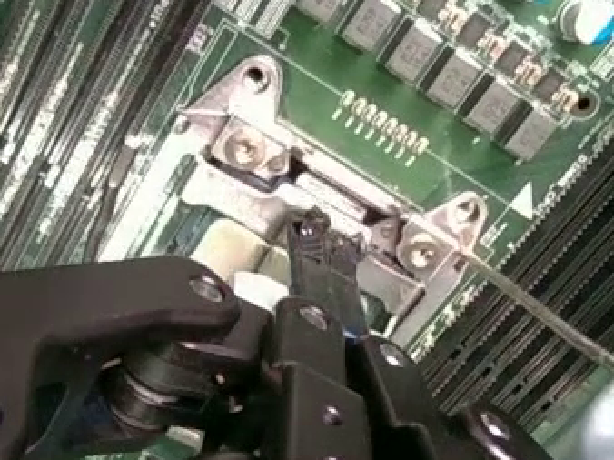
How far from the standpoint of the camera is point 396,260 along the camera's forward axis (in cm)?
16.9

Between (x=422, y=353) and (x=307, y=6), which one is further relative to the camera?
(x=422, y=353)

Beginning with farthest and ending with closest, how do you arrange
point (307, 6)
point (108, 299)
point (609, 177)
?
1. point (609, 177)
2. point (307, 6)
3. point (108, 299)

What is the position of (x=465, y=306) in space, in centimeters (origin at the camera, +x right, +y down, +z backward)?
(3.8, 1.9, -17.7)

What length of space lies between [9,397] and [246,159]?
90 mm

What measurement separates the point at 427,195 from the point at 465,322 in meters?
0.04

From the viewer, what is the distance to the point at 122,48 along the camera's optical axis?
14.7 centimetres

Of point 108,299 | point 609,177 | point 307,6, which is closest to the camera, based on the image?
point 108,299

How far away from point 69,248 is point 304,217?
0.05 metres

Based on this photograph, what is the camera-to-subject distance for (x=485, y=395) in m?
0.19

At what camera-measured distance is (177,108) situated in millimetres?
153

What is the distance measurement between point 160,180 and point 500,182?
7.5 centimetres

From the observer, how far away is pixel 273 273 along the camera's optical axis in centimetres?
15.8

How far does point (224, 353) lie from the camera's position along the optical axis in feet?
0.37

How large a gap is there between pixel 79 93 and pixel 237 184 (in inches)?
1.48

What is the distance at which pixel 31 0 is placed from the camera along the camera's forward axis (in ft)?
0.47

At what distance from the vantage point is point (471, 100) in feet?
0.50

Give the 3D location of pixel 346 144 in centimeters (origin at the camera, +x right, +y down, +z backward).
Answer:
(0.8, -1.8, -16.0)

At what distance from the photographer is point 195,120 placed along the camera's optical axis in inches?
6.04

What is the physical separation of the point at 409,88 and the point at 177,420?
85mm

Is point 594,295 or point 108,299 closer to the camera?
point 108,299

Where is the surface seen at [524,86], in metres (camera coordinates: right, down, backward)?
(0.045, -0.029, -0.157)

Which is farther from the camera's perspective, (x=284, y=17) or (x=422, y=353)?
(x=422, y=353)
